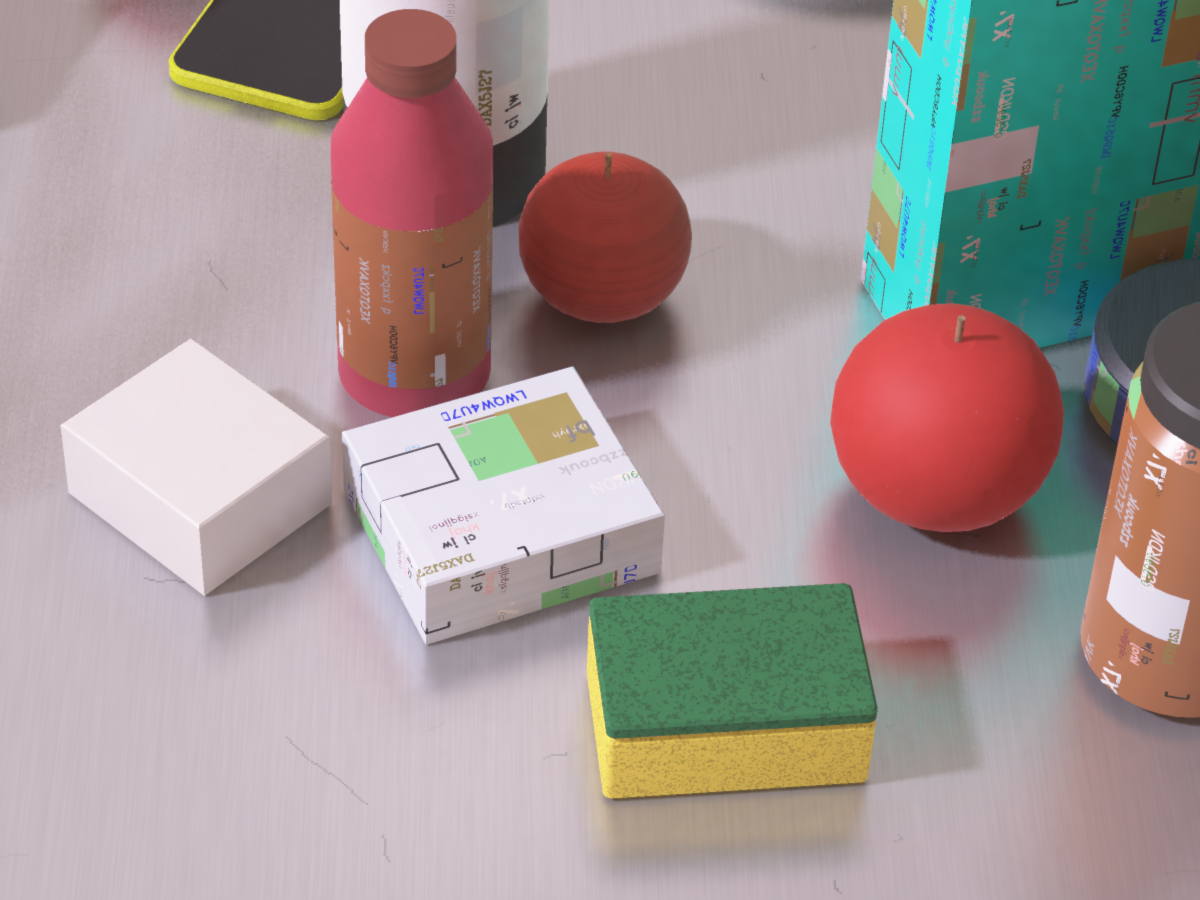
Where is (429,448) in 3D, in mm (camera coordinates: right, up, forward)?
(-57, 1, 1117)

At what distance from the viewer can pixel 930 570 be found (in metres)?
1.13

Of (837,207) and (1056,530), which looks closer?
(1056,530)

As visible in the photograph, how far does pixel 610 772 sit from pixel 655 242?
217mm

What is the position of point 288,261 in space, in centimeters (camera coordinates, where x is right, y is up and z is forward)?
(-11.5, 6.9, 122.4)

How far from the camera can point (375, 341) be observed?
1.15 meters

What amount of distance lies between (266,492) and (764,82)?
31.1 centimetres

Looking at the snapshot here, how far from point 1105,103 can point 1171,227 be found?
0.247 feet

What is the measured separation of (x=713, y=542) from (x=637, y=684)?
0.11m

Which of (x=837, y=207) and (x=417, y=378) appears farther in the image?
(x=837, y=207)

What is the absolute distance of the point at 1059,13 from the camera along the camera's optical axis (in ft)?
3.57

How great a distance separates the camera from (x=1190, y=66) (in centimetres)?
112.8

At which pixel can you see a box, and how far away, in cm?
[197, 465], 110.2 cm

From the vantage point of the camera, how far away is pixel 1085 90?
44.01 inches

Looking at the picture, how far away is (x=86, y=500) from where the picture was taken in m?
1.13

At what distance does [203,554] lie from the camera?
1.09 meters

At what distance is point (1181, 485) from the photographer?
1.01m

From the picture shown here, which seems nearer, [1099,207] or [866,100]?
[1099,207]
